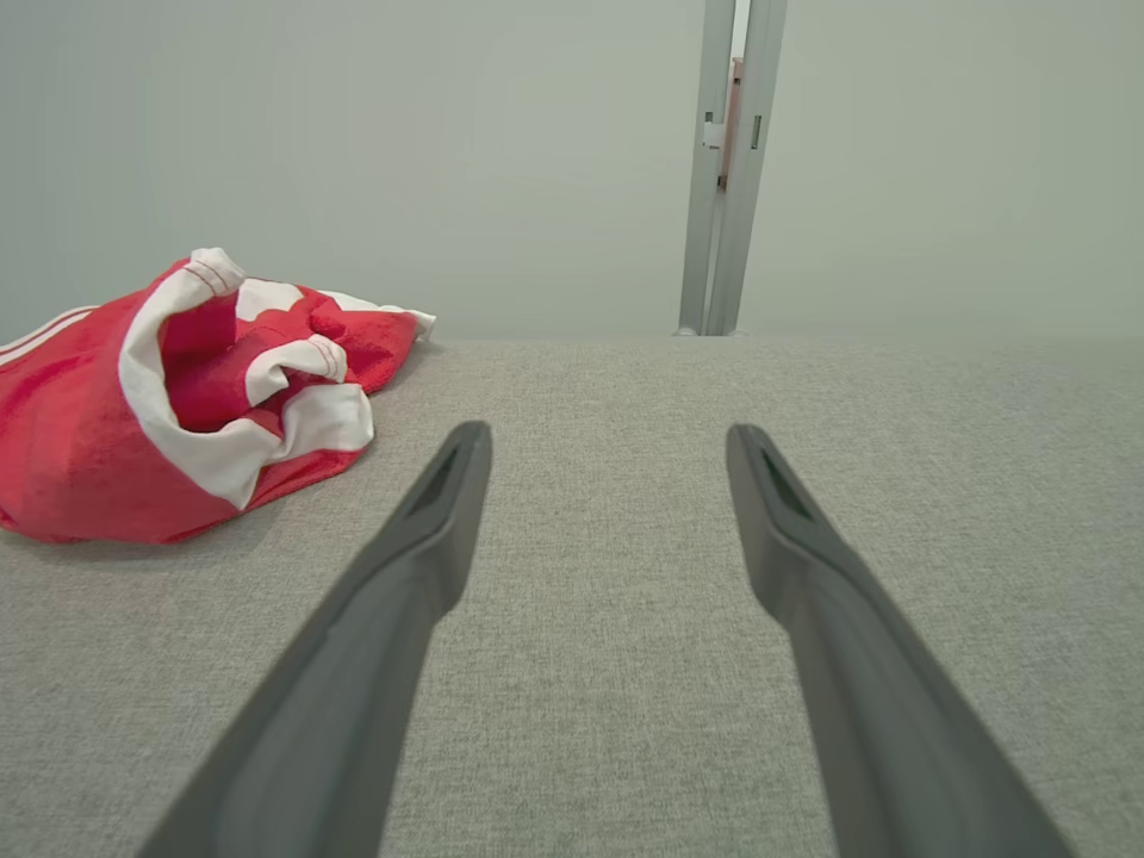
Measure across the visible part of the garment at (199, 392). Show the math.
Real size ≈ 10.4 cm
Edge pixels: (154, 282), (247, 509)
Size in pixels = √((247 - 154)² + (509 - 282)²) = 245 px
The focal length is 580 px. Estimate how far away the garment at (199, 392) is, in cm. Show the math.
Distance from the camera = focal length × real size / size in pixels = 580 × 10.4 / 245 = 24.6 cm
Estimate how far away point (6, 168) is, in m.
0.628
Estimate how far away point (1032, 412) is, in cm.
35.1
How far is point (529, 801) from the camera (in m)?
0.172
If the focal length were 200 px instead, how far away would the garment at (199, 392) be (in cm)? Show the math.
Distance from the camera = focal length × real size / size in pixels = 200 × 10.4 / 245 = 8.5 cm
